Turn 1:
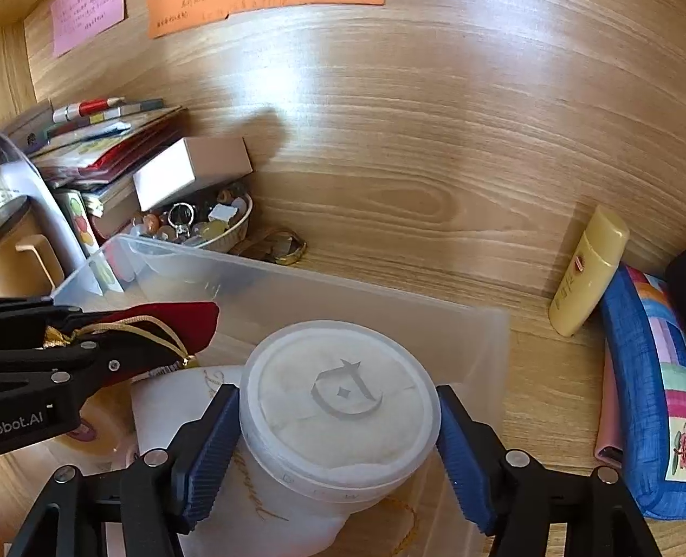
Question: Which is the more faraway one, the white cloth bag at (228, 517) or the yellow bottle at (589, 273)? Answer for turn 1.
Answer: the yellow bottle

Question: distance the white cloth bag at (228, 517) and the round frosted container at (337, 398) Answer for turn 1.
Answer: 54 millimeters

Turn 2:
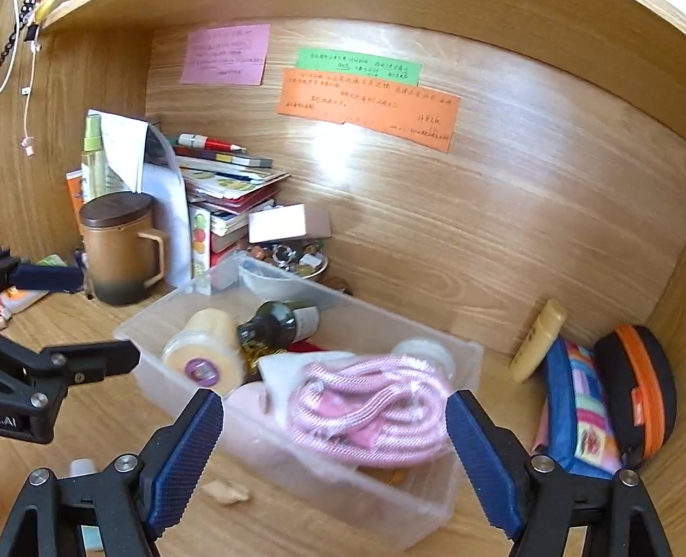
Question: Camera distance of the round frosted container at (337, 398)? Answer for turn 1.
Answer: 95 millimeters

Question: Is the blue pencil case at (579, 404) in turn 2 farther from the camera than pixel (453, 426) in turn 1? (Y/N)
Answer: Y

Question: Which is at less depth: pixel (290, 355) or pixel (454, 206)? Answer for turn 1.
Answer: pixel (290, 355)

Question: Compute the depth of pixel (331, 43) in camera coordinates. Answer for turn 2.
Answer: 314 millimeters

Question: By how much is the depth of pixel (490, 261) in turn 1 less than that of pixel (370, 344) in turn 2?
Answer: 48 millimeters

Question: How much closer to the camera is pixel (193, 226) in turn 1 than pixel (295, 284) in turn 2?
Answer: 83 millimeters

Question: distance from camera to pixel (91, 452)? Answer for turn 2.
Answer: 182 millimeters

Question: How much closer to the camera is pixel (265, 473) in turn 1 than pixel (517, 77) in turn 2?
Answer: 173 millimeters

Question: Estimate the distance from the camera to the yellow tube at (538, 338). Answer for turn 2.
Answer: 319 millimeters

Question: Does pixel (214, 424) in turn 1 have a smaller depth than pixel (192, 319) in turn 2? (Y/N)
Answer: Y

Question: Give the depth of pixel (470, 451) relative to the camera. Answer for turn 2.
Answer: 85 millimeters

